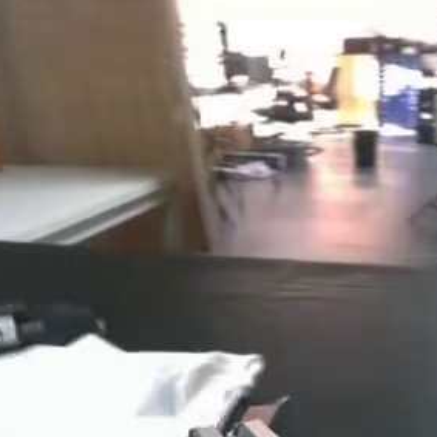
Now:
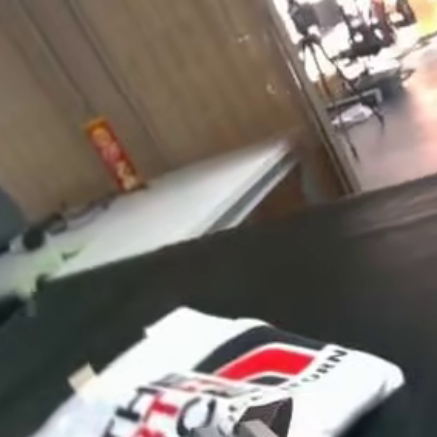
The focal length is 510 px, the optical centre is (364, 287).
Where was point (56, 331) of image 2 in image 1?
out of view
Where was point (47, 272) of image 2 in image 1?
out of view
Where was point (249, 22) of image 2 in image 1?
[162, 60]
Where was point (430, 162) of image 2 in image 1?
[310, 238]
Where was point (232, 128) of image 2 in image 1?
[114, 146]
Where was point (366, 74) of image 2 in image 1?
[277, 138]
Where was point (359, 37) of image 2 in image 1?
[282, 102]
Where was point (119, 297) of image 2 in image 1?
out of view
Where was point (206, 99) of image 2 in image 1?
[96, 110]
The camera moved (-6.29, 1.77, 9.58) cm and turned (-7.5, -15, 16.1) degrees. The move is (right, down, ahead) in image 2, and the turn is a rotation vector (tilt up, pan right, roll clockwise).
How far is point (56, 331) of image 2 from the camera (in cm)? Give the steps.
In image 1: out of view, so can't triangulate
Depth ≈ 69.8 cm
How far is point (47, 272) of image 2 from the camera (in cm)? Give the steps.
In image 1: out of view, so can't triangulate
Depth ≈ 97.9 cm
